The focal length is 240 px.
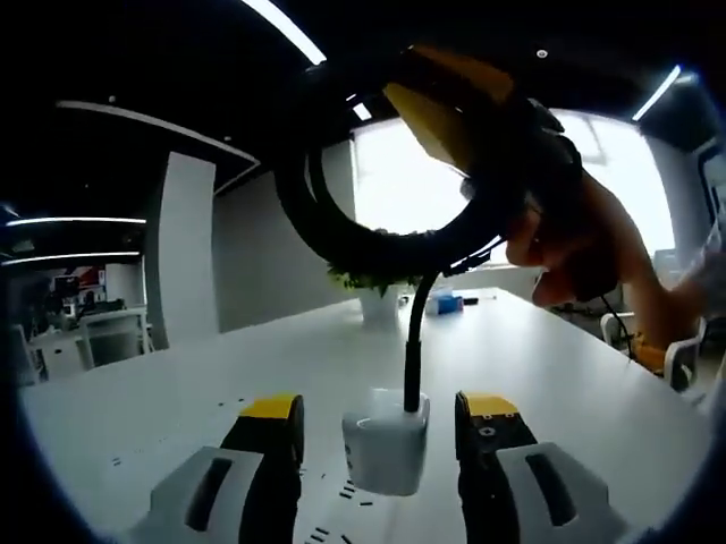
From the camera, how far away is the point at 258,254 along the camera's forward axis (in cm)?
282.1

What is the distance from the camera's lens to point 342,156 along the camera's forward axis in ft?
7.934

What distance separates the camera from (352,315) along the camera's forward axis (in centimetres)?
104.9

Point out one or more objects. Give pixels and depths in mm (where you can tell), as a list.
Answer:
- potted plant (377, 289)
- white charger block (386, 451): 77 mm
- white desk (227, 385): 339 mm

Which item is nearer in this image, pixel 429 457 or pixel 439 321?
pixel 429 457

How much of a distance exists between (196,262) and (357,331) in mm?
2844

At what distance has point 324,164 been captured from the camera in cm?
247.9

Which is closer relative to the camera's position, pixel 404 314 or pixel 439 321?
pixel 439 321

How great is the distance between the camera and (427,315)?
2.853 ft

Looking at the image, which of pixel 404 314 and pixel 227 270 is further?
pixel 227 270

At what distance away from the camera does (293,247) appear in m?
2.647

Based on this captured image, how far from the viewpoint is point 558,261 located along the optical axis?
12.0 centimetres

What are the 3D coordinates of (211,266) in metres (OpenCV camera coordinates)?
(-2.191, -0.256, 2.693)

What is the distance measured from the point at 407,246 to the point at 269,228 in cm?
305.7

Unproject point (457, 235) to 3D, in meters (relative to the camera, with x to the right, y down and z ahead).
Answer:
(0.028, -0.017, 0.076)

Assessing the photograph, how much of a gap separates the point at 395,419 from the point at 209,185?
365.2 cm

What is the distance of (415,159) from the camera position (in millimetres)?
2185

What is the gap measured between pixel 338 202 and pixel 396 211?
644 mm
